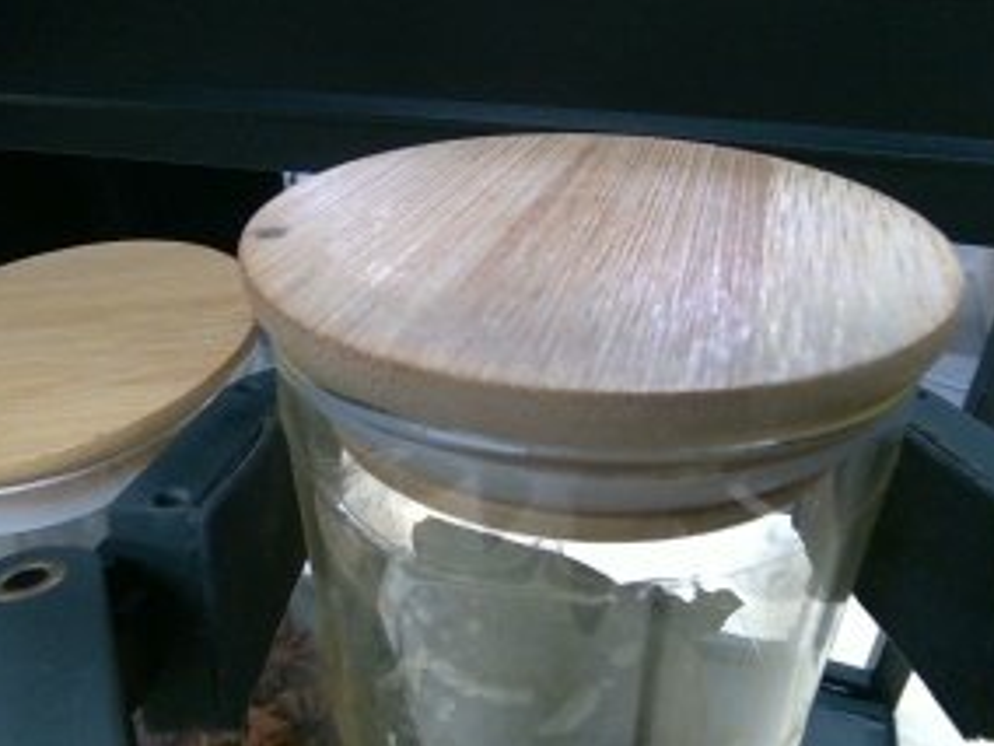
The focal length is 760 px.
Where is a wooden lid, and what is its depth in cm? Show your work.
Position in the image: (593, 292)
Opposite edges: (250, 292), (960, 292)
Apparent size = 960 - 250 = 710 px
Real size ≈ 5.3 cm
Distance = focal length · real size / apparent size = 760 · 5.3 / 710 = 5.7 cm
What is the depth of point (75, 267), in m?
0.148
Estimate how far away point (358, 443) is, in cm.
5.4
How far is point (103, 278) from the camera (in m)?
0.144
